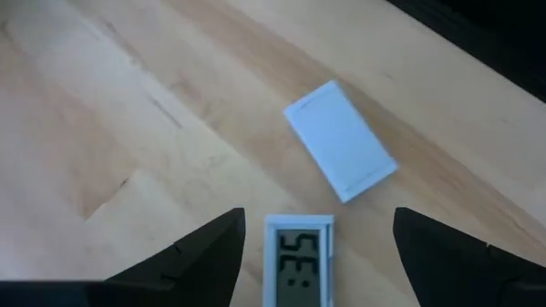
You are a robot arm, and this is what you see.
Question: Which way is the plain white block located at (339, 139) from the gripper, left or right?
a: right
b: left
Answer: a

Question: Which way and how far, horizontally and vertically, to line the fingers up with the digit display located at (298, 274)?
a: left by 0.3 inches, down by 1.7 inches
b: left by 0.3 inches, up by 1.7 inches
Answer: a

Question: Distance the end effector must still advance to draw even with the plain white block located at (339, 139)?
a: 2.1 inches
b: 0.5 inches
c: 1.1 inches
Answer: a

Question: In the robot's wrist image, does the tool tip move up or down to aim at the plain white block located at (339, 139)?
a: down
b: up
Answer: b

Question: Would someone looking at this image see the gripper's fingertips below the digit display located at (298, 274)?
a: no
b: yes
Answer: a

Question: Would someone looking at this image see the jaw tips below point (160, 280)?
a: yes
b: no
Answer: b

